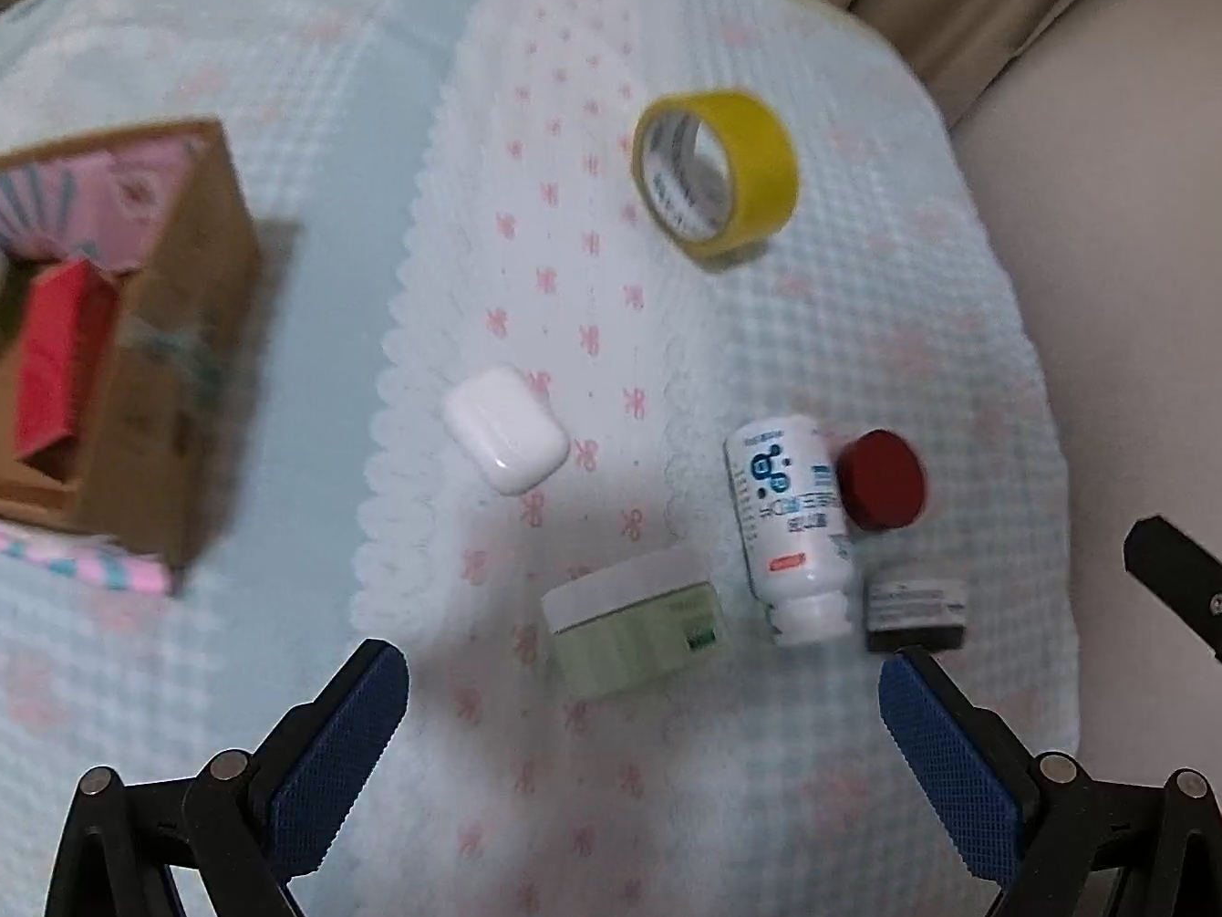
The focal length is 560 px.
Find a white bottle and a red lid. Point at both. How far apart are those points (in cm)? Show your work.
White bottle: pixel (780, 467), depth ~ 24.8 cm
Red lid: pixel (881, 475), depth ~ 26.1 cm
Difference across the image ~ 5.6 cm
Depth difference = 26.1 - 24.8 = 1.3 cm
Distance = sqrt(difference across the image**2 + depth difference**2) = sqrt(5.6**2 + 1.3**2) = 5.7 cm
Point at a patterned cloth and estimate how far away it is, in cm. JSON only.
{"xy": [709, 874], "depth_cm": 22.0}
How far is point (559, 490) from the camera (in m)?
0.25
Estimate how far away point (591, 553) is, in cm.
24.4
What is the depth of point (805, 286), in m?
0.32
